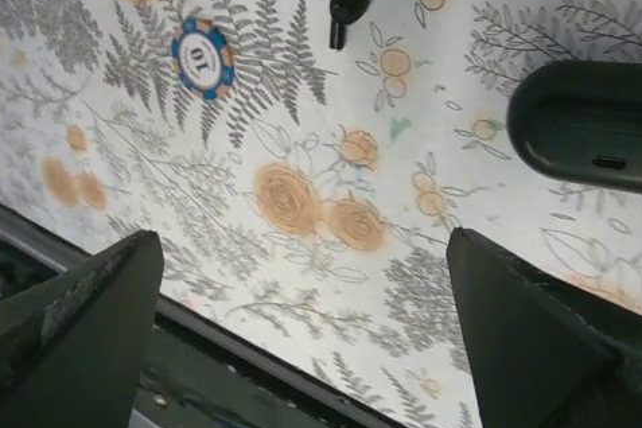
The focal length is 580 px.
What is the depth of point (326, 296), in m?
0.306
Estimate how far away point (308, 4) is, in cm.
24.1
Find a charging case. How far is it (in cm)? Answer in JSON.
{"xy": [629, 127], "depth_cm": 16.6}
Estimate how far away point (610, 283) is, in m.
0.213
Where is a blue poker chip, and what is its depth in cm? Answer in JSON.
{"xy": [202, 59], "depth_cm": 28.5}
